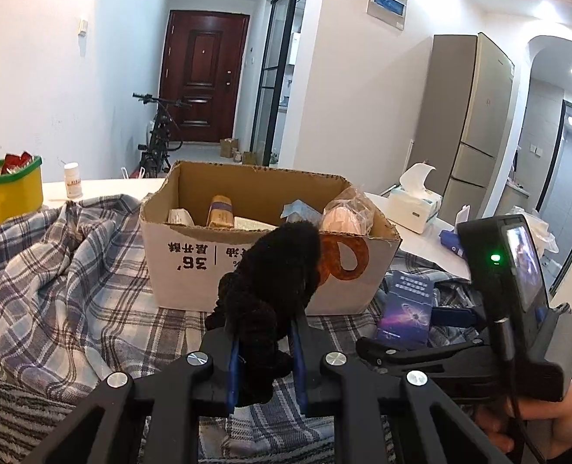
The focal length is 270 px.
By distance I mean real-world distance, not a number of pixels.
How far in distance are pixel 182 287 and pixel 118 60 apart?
6.562ft

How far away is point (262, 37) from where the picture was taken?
263.7cm

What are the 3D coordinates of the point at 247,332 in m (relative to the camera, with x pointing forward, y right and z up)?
(0.092, -0.014, -0.037)

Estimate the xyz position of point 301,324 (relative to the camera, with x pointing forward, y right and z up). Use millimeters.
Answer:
(98, 6, -35)

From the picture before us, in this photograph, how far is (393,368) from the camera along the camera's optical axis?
14.4 cm

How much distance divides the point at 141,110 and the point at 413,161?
265.4 cm

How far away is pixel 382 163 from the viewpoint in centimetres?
185.2

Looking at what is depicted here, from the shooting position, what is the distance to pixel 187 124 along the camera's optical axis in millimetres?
3642

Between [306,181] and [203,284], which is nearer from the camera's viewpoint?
[203,284]

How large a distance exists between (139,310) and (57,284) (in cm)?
9.5

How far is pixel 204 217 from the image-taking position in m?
0.314

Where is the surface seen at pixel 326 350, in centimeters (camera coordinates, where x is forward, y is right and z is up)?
(8.5, 1.4, -4.1)

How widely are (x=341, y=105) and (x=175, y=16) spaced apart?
3229 mm

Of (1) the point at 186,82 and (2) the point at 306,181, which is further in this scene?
(1) the point at 186,82

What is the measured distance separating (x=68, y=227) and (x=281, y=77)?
2.492 m

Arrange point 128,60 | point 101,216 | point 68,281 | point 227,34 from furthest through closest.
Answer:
point 227,34, point 128,60, point 101,216, point 68,281

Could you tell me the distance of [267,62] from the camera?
2.541 metres

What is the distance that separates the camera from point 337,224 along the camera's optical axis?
0.241 metres

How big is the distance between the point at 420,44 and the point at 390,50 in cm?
31.0

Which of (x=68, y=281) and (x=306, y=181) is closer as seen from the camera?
(x=68, y=281)

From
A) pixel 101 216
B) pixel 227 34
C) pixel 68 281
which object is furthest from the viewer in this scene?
pixel 227 34

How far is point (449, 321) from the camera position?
0.211 meters

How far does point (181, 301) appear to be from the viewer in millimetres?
214
